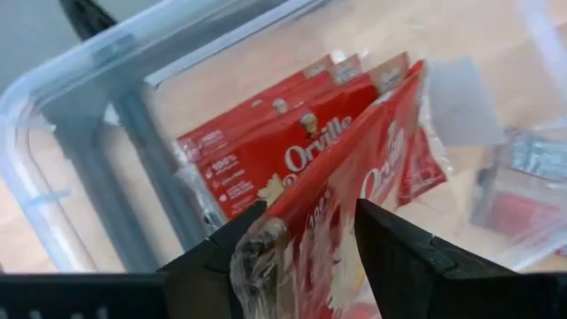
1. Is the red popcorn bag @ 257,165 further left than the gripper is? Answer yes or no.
yes
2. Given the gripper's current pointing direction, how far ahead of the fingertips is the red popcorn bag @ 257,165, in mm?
76 mm
